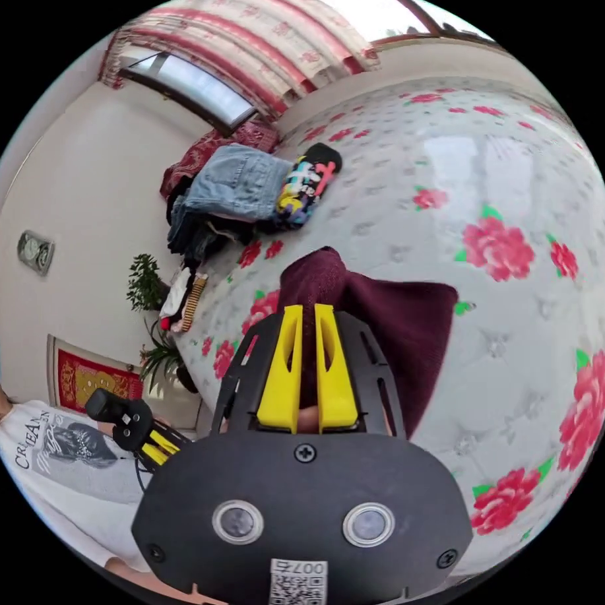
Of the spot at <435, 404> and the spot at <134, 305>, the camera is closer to the spot at <435, 404>.
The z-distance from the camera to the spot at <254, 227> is 34.5 inches.
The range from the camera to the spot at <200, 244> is 43.6 inches.
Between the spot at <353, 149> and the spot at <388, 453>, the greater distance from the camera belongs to the spot at <353, 149>.
